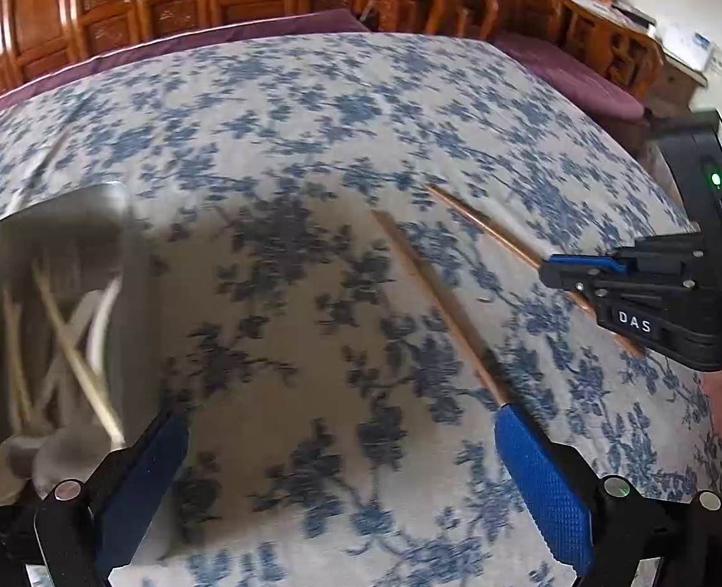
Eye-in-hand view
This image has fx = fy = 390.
Depth estimate for the blue-and-white floral tablecloth near x=292, y=123, please. 335 millimetres.
Looking at this photo, is the spot at x=416, y=565 farther from the camera than the spot at x=569, y=418? No.
How far from the spot at x=529, y=378 is the rectangular grey metal tray near x=136, y=274? 224 millimetres.
What's the depth of the rectangular grey metal tray near x=136, y=274 in this frame? 180 millimetres.
How much is the distance from the blue-and-white floral tablecloth near x=292, y=123 to the spot at x=145, y=75? 283 millimetres.
